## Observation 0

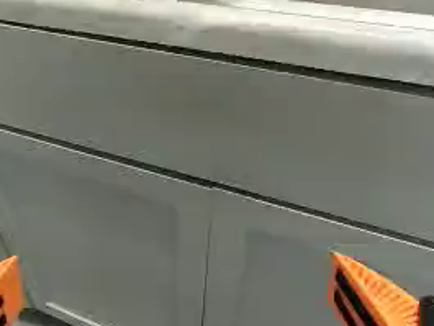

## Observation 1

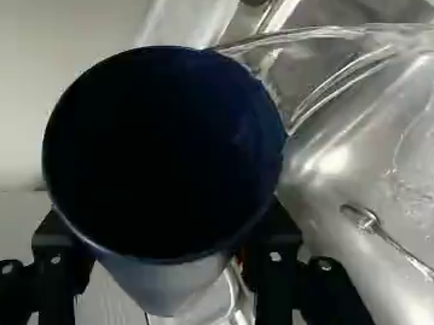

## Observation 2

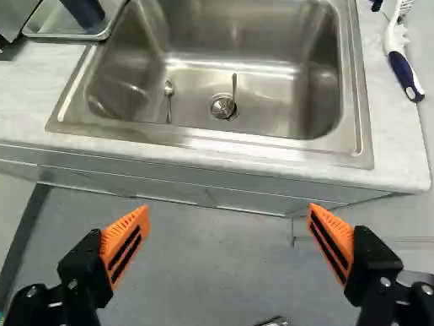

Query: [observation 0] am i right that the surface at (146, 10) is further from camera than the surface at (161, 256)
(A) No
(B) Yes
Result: A
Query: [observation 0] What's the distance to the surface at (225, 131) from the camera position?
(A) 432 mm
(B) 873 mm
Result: A
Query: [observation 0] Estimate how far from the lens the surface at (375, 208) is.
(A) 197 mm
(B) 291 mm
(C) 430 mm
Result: C
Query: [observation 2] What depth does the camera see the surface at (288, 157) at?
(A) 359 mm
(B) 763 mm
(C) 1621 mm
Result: A
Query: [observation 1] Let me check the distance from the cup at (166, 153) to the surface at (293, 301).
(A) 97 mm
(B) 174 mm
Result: A
